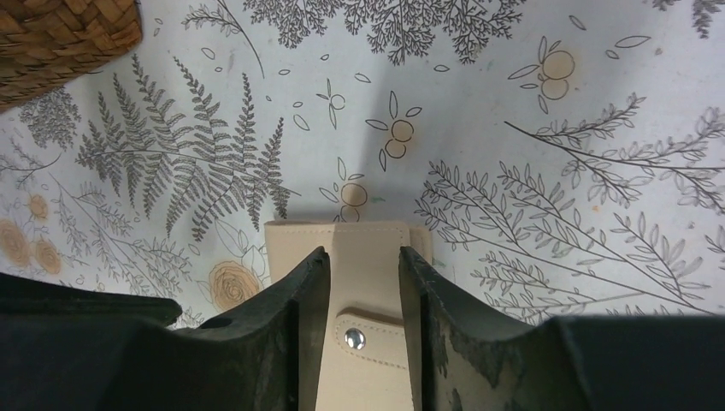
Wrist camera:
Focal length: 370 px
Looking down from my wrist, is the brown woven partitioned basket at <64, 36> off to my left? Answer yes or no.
Yes
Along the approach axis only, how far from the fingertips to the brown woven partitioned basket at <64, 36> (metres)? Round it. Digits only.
0.08
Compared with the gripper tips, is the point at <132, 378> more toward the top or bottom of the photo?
Bottom
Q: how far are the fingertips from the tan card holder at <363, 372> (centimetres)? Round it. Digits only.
6
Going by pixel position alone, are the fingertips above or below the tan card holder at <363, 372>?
Above
